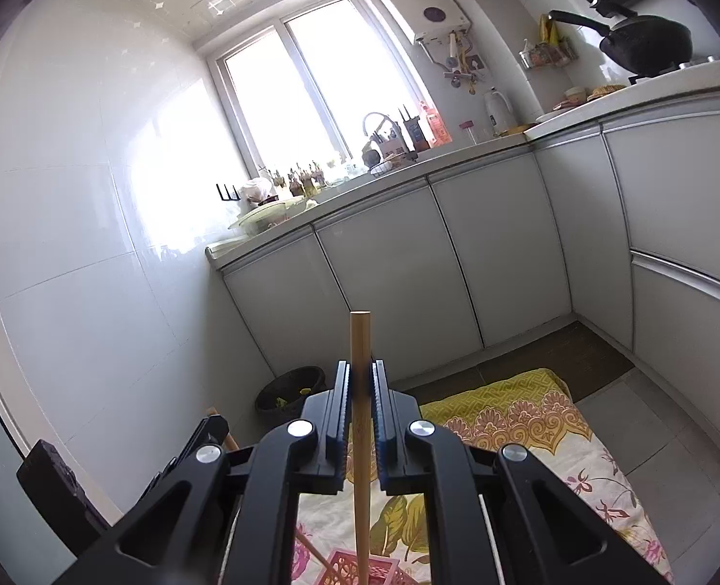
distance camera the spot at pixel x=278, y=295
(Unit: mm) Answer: about 1030 mm
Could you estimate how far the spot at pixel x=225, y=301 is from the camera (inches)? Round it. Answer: about 40 in
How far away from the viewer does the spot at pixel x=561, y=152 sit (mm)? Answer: about 652 mm
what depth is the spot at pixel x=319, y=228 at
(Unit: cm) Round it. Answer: about 95 cm
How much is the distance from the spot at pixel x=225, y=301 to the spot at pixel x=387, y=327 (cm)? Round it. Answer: about 59 cm
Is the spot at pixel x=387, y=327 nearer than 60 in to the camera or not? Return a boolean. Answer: true
